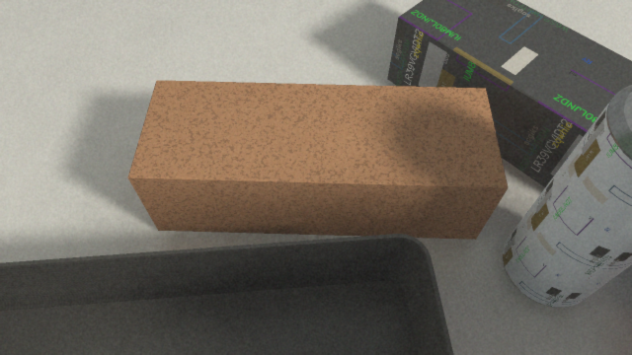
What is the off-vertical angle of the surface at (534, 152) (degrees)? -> 0°
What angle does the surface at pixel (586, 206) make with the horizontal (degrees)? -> 90°
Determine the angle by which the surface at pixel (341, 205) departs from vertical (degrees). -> 0°
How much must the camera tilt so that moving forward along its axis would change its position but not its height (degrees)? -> 56°
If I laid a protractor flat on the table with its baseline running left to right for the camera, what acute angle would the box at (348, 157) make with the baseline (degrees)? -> 2°
